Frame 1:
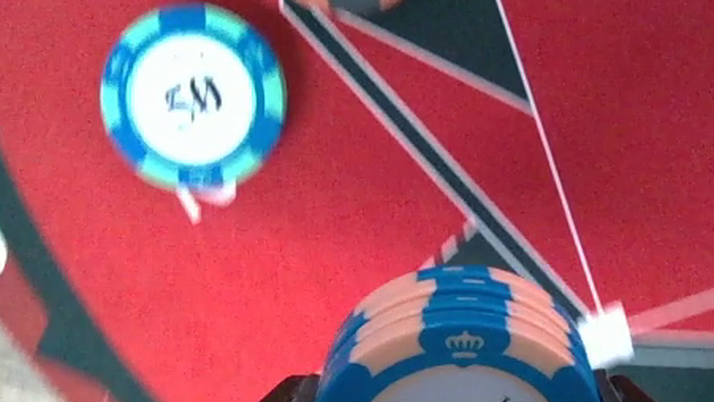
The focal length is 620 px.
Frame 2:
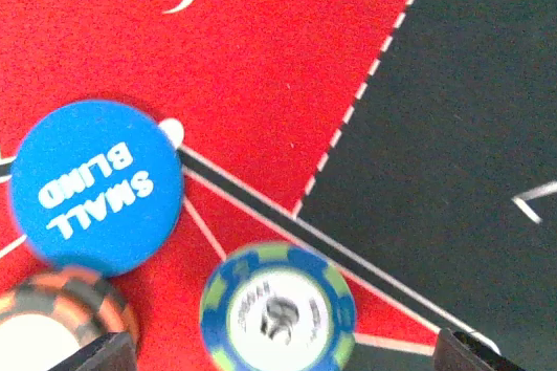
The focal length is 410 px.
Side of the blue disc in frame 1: left.
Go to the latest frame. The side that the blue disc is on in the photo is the left.
